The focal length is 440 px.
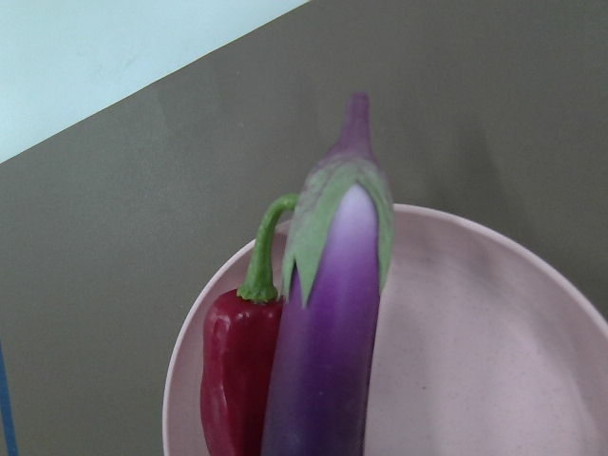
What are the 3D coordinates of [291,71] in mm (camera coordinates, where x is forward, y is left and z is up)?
(221, 6, 79)

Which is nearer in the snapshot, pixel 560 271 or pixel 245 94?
pixel 560 271

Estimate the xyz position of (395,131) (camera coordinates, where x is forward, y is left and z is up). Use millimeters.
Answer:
(201, -42, 45)

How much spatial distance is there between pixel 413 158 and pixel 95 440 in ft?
0.80

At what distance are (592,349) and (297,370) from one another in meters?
0.10

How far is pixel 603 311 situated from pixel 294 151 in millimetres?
147

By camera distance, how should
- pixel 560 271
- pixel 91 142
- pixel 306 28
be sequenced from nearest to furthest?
pixel 560 271, pixel 306 28, pixel 91 142

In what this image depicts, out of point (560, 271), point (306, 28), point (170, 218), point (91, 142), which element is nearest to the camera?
point (560, 271)

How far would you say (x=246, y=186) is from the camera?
22.7 centimetres

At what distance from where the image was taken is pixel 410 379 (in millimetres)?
189

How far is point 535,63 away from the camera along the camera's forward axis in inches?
7.05

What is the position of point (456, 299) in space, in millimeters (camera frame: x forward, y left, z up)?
(183, -63, -29)

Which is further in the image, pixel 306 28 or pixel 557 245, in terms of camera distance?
pixel 306 28

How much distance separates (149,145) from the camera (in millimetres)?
253

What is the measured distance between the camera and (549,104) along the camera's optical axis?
177 mm

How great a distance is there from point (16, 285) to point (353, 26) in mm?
265

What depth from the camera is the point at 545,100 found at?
7.00 inches

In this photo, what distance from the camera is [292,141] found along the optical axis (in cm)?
21.9

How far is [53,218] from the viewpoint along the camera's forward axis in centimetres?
28.0

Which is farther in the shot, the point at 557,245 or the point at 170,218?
the point at 170,218

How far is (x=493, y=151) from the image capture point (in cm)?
18.6

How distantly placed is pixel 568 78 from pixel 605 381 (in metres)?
0.12

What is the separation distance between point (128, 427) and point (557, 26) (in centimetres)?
29.1
